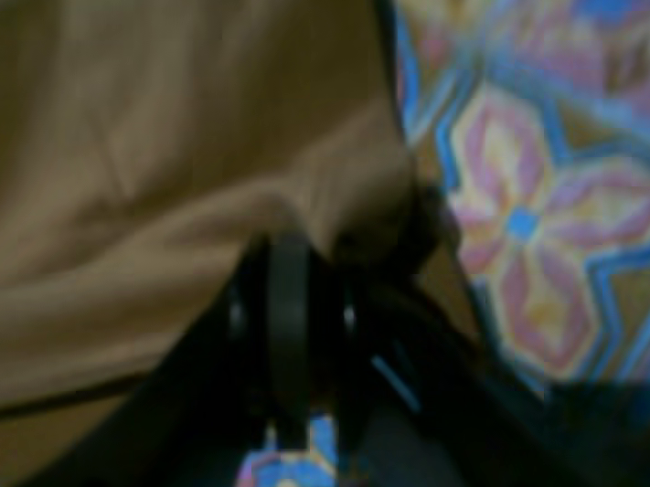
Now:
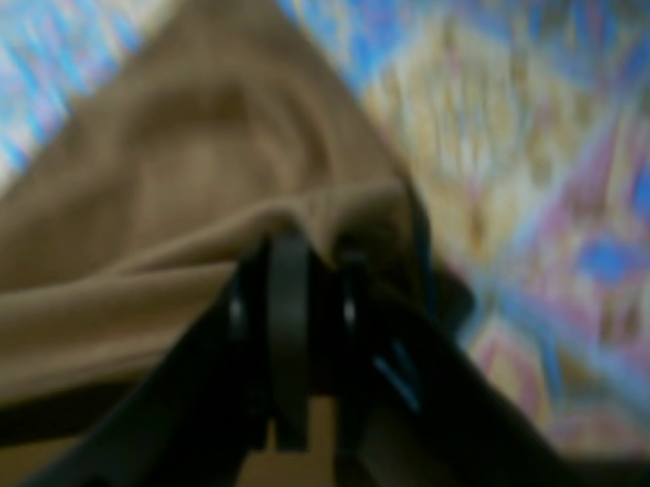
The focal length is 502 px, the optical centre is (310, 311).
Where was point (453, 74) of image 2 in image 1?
out of view
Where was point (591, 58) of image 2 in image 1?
out of view
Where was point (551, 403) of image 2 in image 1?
[571, 150]
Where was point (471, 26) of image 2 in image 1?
out of view
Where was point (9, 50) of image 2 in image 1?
out of view
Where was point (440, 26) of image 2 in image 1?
out of view
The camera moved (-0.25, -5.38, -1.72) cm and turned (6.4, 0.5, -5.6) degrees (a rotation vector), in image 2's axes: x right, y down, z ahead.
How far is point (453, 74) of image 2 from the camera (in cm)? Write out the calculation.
Match in image 1: out of view, so can't triangulate
Estimated depth ~ 21.3 cm
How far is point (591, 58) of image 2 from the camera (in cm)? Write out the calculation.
Match in image 1: out of view, so can't triangulate
Estimated depth ~ 20.6 cm
